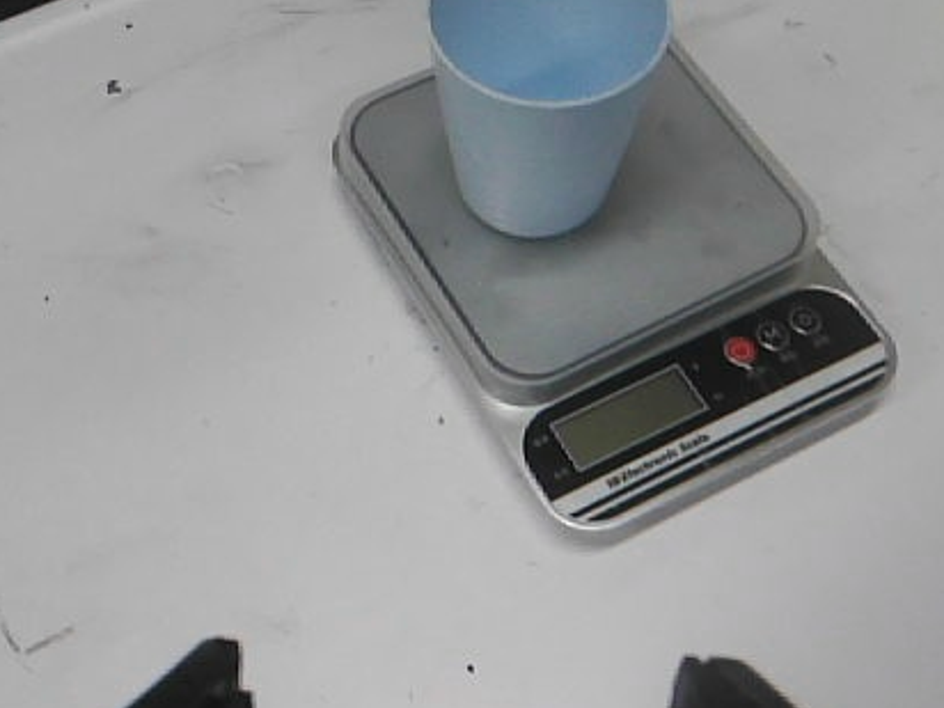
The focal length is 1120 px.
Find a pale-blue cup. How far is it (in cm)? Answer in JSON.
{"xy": [551, 56], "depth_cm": 39.8}
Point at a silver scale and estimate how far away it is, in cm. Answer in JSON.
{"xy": [656, 349], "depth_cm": 41.3}
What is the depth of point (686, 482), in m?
0.39
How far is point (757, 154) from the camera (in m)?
0.43
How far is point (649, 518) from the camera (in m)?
0.41
